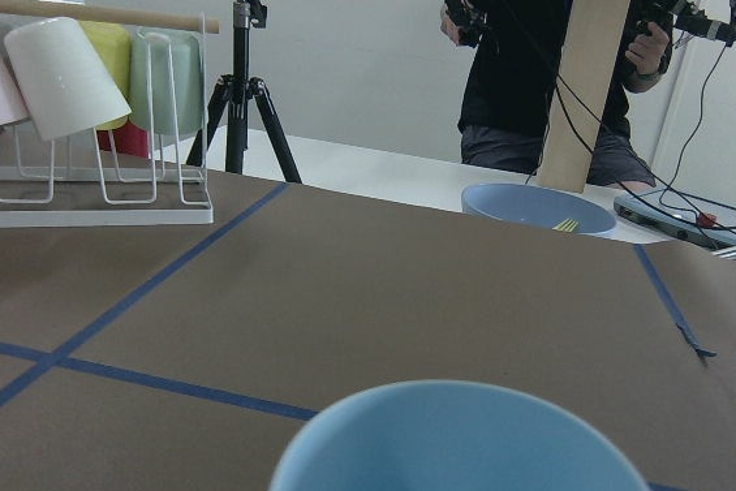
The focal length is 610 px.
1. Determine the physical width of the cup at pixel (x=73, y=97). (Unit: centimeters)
Around 6.3 cm, I'd say.
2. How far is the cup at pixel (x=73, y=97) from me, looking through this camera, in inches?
The camera is 18.5 in from the cup at pixel (x=73, y=97).
